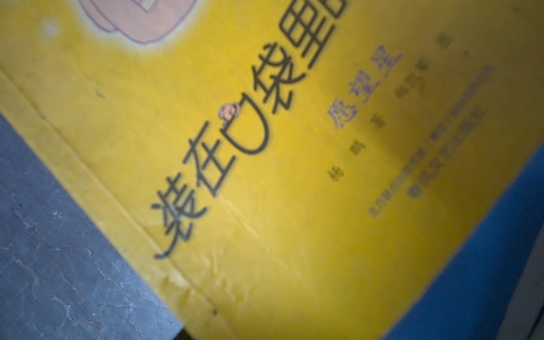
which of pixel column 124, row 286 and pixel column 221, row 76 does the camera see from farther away pixel column 124, row 286
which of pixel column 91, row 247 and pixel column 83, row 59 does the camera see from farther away pixel column 91, row 247
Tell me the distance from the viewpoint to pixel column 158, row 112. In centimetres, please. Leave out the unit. 5.9
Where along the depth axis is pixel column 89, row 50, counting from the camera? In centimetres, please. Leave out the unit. 6.2
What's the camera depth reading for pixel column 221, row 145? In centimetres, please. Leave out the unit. 5.6
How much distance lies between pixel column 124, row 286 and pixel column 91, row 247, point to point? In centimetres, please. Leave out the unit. 6.5
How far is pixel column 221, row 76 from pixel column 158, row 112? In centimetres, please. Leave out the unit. 2.2
